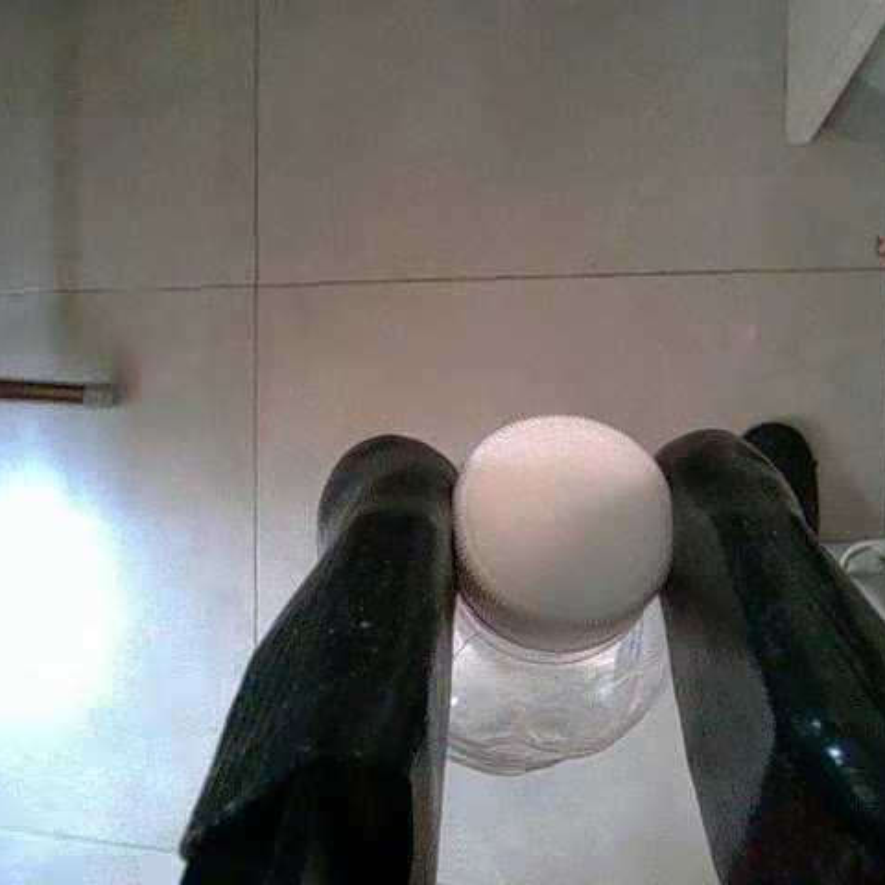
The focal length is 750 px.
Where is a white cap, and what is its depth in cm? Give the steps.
Pixel: (563, 506)
Edges: (562, 417), (562, 649)
Apparent size = 649 − 417 = 232 px
Physical size ≈ 2.8 cm
Depth = focal length × physical size / apparent size = 750 × 2.8 / 232 = 9.1 cm
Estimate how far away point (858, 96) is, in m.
0.536
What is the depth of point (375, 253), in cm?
68.4
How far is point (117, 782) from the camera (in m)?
0.765
